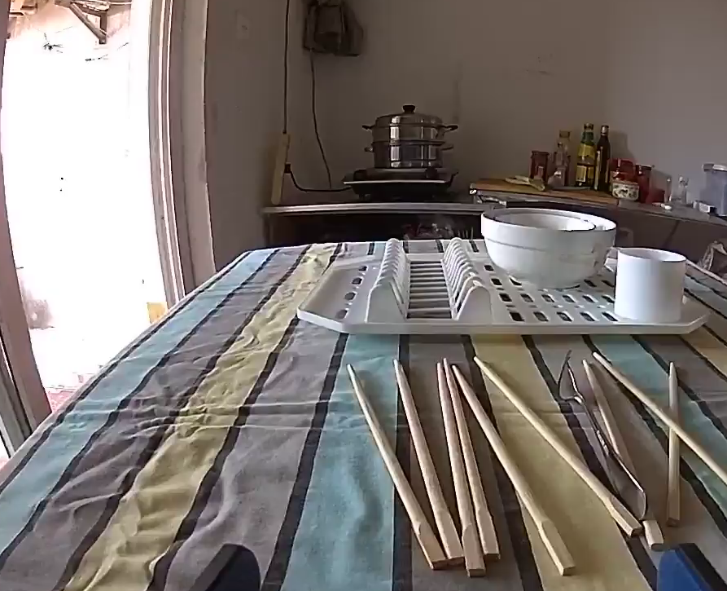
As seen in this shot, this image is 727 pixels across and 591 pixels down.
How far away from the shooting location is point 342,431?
0.281 meters

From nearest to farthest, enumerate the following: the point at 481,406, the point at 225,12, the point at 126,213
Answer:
the point at 481,406 → the point at 225,12 → the point at 126,213

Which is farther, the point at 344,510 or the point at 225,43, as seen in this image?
the point at 225,43

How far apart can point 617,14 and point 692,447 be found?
189.9cm

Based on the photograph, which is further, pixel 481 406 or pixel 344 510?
pixel 481 406

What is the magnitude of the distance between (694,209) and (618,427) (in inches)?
63.55

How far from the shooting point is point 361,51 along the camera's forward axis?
1.824 metres

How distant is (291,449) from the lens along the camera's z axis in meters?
0.266

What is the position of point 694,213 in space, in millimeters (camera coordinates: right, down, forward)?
(1023, -315, 1342)

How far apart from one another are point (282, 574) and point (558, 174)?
5.854 ft

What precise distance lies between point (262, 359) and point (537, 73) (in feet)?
5.614

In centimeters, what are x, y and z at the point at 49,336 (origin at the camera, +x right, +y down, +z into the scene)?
(-186.7, 12.2, 253.9)

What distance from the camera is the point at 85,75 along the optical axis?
2183mm

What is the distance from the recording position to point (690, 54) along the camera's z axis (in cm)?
145.5

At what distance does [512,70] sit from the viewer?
5.574 feet

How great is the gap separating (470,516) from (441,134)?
5.085 feet

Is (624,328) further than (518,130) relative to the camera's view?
No

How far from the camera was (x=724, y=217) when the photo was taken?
1.368 m

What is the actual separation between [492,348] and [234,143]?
122.7 cm

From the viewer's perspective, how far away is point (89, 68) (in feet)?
7.118

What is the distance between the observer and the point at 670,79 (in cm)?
151.1

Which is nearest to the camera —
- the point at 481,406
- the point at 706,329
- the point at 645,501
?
the point at 645,501

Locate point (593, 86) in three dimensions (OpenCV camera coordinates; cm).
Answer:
(79.3, -82.4, 161.8)
